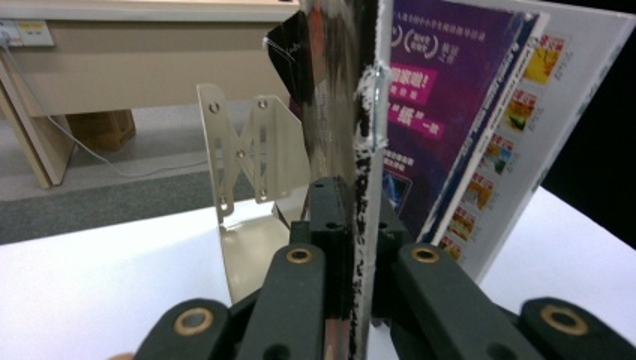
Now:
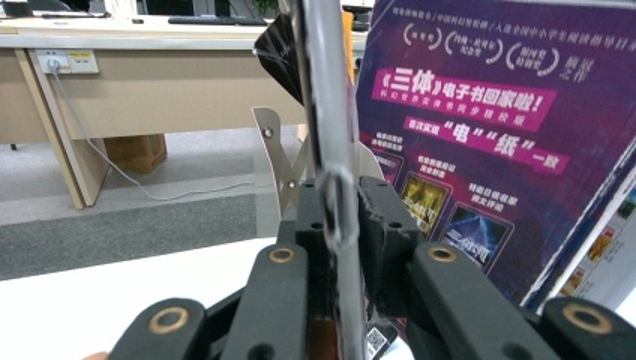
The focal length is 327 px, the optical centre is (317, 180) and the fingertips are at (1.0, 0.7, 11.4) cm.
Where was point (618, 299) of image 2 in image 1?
[496, 237]
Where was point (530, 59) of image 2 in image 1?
[419, 43]
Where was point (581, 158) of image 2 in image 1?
[451, 125]
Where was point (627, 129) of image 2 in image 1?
[477, 102]
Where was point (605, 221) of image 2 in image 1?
[469, 174]
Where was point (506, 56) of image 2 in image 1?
[404, 40]
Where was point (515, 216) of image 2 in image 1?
[412, 174]
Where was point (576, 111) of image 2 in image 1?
[448, 88]
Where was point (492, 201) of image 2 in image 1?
[397, 163]
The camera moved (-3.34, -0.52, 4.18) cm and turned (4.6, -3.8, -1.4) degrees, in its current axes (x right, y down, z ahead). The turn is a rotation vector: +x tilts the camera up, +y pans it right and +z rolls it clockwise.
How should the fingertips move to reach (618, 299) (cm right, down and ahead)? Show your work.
In image 1: (496, 237)
Lens distortion: small
Without the rotation = (496, 237) rotated by (-4.6, 3.8, 1.4) degrees = (527, 272)
Shift in x = 527 - 618 = -91 px
Pixels from centre = 527 - 317 = 210 px
Depth = (focal length × move right - pixels from centre × move ahead) / shift = (327 × (-3.34) - 210 × 4.18) / (-91) = (-1092.18 - 877.8) / (-91) = -1969.98 / (-91) = 21.6 cm
Right of the camera ≈ 20.1 cm
Down from the camera ≈ 7.9 cm
From the fingertips = (right, down, depth) - fingertips = (20.1, 7.9, 21.6) - (1.0, 0.7, 11.4) = (19.1, 7.2, 10.2) cm
Between the fingers? no
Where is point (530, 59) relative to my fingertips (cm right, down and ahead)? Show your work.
In image 1: (419, 43)
Lens distortion: small
Without the rotation = (419, 43) rotated by (-4.6, 3.8, 1.4) degrees = (443, 73)
Shift in x = 443 - 530 = -87 px
Pixels from centre = 443 - 317 = 126 px
Depth = (focal length × move right - pixels from centre × move ahead) / shift = (327 × (-3.34) - 126 × 4.18) / (-87) = (-1092.18 - 526.68) / (-87) = -1618.86 / (-87) = 18.6 cm
Right of the camera = (x - centre x) × depth / focal length = (530 - 317) × 18.6 / 327 = 12.1 cm
Down from the camera = (y - centre y) × depth / focal length = (59 - 180) × 18.6 / 327 = -6.9 cm
From the fingertips = (right, down, depth) - fingertips = (12.1, -6.9, 18.6) - (1.0, 0.7, 11.4) = (11.1, -7.6, 7.2) cm
Between the fingers? no
